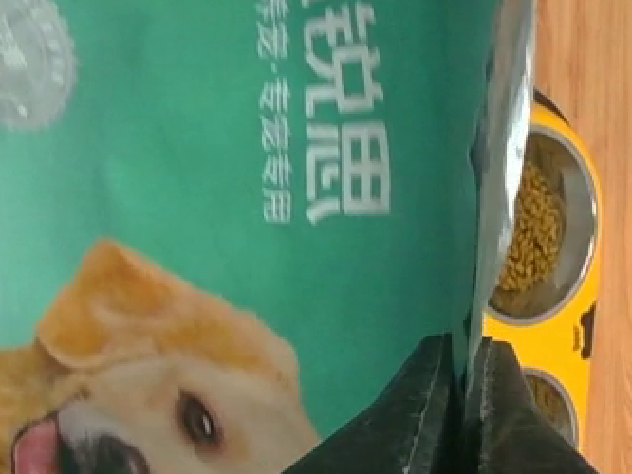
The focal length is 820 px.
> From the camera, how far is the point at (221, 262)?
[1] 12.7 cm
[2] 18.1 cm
[2] 18.1 cm
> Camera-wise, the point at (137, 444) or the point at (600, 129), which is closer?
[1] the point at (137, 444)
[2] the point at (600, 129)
[1] the point at (137, 444)
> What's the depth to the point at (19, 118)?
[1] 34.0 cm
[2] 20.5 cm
[2] 20.5 cm
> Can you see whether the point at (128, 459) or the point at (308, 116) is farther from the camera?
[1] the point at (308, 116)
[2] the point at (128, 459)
[2] the point at (128, 459)
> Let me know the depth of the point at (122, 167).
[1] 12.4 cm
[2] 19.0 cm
[2] 19.0 cm
